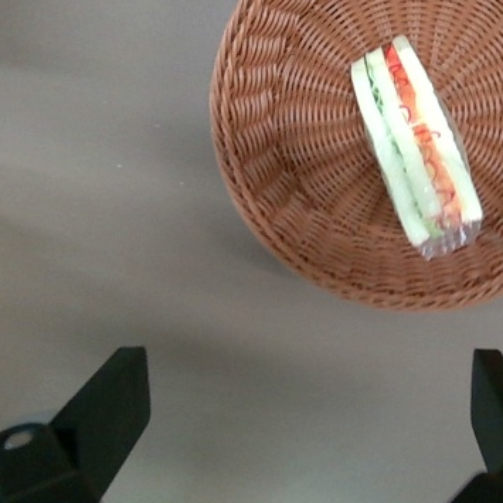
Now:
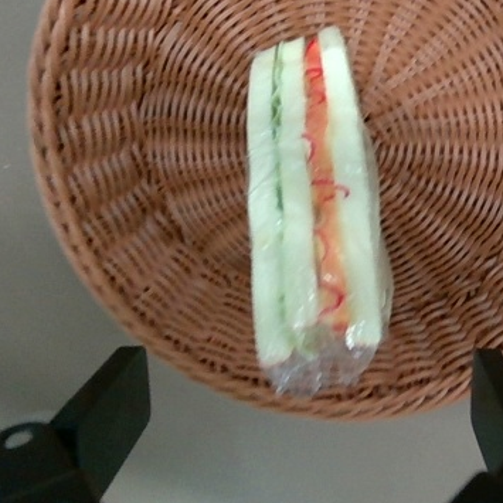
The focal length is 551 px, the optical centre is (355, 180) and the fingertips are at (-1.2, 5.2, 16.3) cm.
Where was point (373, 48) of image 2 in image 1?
[428, 44]
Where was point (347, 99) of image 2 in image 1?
[424, 78]
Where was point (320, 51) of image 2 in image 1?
[397, 53]
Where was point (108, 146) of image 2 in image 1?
[260, 148]
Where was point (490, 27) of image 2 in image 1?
out of view
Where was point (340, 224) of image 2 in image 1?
[440, 153]
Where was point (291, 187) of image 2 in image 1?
[402, 139]
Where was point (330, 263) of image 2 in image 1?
[441, 176]
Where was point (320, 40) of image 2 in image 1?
[395, 45]
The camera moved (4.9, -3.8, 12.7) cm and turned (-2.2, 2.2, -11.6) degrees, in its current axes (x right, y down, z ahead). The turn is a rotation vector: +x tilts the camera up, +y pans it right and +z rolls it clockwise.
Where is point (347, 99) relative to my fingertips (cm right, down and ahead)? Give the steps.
Match in image 1: (424, 78)
Lens distortion: small
Corrected for the turn = (424, 78) rotated by (2.2, -2.2, 11.6) degrees = (424, 71)
Parallax in x = 424 - 347 = 77 px
Pixels from centre = 424 - 355 = 69 px
Depth = (focal length * move right - pixels from centre * move ahead) / parallax = (551 * 4.9 - 69 * 12.7) / 77 = (2699.9 - 876.3) / 77 = 1823.6 / 77 = 23.7 cm
Right of the camera = (x - centre x) * depth / focal length = (347 - 355) * 23.7 / 551 = -0.3 cm
Down from the camera = (y - centre y) * depth / focal length = (99 - 180) * 23.7 / 551 = -3.5 cm
From the fingertips = (right, down, depth) - fingertips = (-0.3, -3.5, 23.7) - (-1.2, 5.2, 16.3) = (0.9, -8.7, 7.4) cm
Would closing now pinch that exact spot? no
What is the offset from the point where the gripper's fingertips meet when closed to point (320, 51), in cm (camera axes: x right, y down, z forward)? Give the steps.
Match in image 1: (397, 53)
Lens distortion: small
Corrected for the turn = (397, 53) rotated by (2.2, -2.2, 11.6) degrees = (403, 40)
Parallax in x = 403 - 320 = 83 px
Pixels from centre = 403 - 355 = 48 px
Depth = (focal length * move right - pixels from centre * move ahead) / parallax = (551 * 4.9 - 48 * 12.7) / 83 = (2699.9 - 609.6) / 83 = 2090.3 / 83 = 25.2 cm
Right of the camera = (x - centre x) * depth / focal length = (320 - 355) * 25.2 / 551 = -1.6 cm
Down from the camera = (y - centre y) * depth / focal length = (51 - 180) * 25.2 / 551 = -5.9 cm
From the fingertips = (right, down, depth) - fingertips = (-1.6, -5.9, 25.2) - (-1.2, 5.2, 16.3) = (-0.4, -11.1, 8.9) cm
Would closing now pinch that exact spot? no
